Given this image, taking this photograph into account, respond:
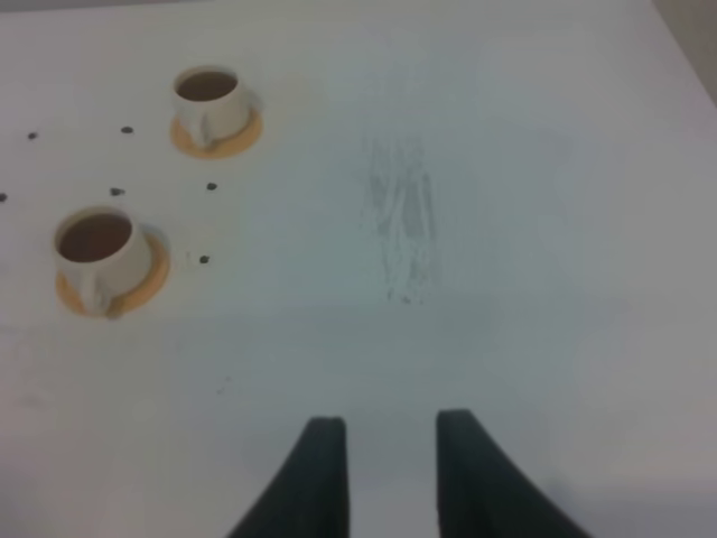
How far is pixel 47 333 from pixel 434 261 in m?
0.222

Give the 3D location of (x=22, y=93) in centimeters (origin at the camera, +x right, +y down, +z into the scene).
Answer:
(-26.0, -14.1, 53.3)

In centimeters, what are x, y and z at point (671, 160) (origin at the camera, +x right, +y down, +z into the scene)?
(20.7, -7.4, 44.6)

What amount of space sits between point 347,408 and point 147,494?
0.746ft

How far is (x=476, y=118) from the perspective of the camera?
19.09 inches

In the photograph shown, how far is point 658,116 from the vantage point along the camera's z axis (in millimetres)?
477

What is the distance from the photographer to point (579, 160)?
0.450 meters

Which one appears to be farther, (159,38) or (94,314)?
(159,38)

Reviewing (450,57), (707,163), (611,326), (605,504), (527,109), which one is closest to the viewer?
(605,504)

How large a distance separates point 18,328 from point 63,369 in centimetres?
4.3

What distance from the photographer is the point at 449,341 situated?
36.1 cm

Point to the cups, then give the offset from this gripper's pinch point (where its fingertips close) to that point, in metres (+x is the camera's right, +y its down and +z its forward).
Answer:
(101, 248), offset (-0.149, -0.045, 0.266)

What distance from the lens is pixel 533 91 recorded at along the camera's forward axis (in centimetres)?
50.3

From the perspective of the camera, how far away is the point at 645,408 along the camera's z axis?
0.331m

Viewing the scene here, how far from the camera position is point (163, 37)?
1.895ft

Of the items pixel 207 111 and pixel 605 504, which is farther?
pixel 207 111

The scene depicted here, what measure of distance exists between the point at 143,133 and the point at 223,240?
0.130 meters

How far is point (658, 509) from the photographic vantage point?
0.109 m
